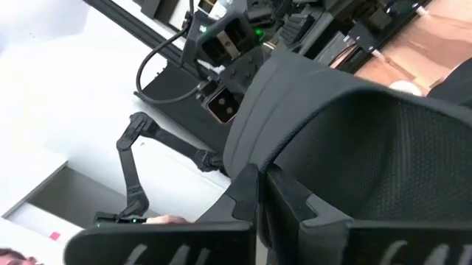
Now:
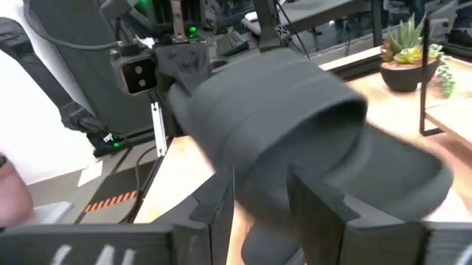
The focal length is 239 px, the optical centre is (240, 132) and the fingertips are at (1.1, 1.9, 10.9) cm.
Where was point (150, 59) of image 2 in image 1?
[226, 88]
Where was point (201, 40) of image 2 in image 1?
[265, 41]
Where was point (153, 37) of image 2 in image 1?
[222, 65]
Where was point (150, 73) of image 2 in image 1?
[231, 99]
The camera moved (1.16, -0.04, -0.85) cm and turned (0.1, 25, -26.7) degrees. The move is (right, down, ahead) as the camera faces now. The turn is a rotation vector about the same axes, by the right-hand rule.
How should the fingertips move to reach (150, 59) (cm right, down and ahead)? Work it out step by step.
Match in image 1: (226, 88)
Lens distortion: small
Corrected for the turn = (226, 88) rotated by (-0.1, -25, 26.7) degrees = (141, 56)
Disparity in x = 141 - 150 = -9 px, too small to triangulate
Estimated depth ≈ 26.8 cm
Right of the camera ≈ -10.2 cm
Down from the camera ≈ -8.3 cm
From the fingertips = (right, down, depth) - fingertips = (-10.2, -8.3, 26.8) - (1.1, 1.9, 10.9) = (-11.3, -10.2, 15.9) cm
Between the fingers? no
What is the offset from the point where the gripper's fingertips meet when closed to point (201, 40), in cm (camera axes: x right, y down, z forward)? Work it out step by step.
Match in image 1: (265, 41)
Lens distortion: small
Corrected for the turn = (265, 41) rotated by (-0.1, -25, 26.7) degrees = (202, 37)
Disparity in y = 37 - 40 = -3 px, too small to triangulate
Estimated depth ≈ 25.6 cm
Right of the camera = (x - centre x) * depth / focal length = (201 - 240) * 25.6 / 239 = -4.2 cm
Down from the camera = (y - centre y) * depth / focal length = (40 - 132) * 25.6 / 239 = -9.9 cm
From the fingertips = (right, down, depth) - fingertips = (-4.2, -9.9, 25.6) - (1.1, 1.9, 10.9) = (-5.3, -11.8, 14.7) cm
Between the fingers? no
